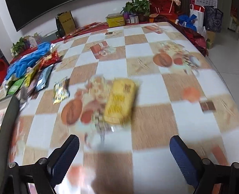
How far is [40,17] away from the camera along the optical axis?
1.217m

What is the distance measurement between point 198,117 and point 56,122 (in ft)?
0.737

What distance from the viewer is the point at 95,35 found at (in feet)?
1.303

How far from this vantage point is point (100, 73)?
9.46 inches

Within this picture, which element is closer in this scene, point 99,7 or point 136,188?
point 136,188

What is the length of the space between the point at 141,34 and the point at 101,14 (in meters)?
1.319

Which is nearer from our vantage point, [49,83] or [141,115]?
[141,115]

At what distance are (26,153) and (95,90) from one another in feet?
0.586

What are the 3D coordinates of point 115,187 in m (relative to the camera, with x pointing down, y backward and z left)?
(0.103, -0.109, 0.006)

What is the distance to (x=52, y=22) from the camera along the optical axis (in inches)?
51.90

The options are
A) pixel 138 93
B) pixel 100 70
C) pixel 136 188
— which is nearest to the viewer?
pixel 136 188

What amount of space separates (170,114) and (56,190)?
0.632 ft

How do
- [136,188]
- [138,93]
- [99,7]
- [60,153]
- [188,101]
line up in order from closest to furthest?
[60,153], [136,188], [188,101], [138,93], [99,7]

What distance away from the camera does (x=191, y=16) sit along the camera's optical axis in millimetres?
953

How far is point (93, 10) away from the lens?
1.233m

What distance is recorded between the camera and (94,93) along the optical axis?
20.7 centimetres

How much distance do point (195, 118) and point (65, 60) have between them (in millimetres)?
344

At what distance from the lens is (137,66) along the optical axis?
0.772ft

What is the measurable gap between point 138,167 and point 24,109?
277 millimetres

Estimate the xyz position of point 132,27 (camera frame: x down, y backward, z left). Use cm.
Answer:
(-25.9, -39.2, -4.4)

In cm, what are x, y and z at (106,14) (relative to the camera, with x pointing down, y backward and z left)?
(-105.7, -127.7, 18.2)

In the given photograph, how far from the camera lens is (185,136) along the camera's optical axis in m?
0.130
